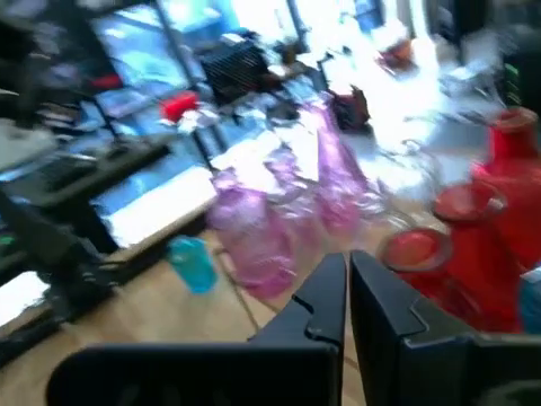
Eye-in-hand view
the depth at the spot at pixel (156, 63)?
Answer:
about 379.4 centimetres
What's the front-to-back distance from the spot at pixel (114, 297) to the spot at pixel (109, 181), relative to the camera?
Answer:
about 38.1 centimetres
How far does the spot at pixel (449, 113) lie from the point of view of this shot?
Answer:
about 302.7 centimetres
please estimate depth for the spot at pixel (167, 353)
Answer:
about 3.6 centimetres
